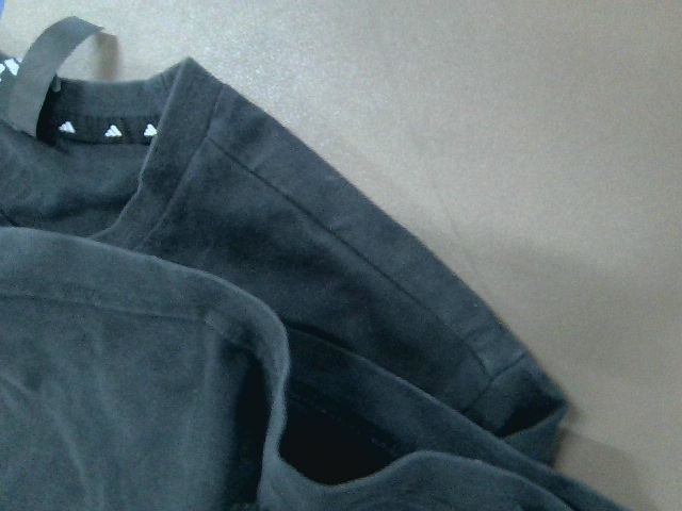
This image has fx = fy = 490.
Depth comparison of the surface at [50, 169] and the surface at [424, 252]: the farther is the surface at [50, 169].
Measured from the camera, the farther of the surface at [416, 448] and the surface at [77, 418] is the surface at [77, 418].
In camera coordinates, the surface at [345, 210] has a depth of 16 cm.
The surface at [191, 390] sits 16 cm from the camera.
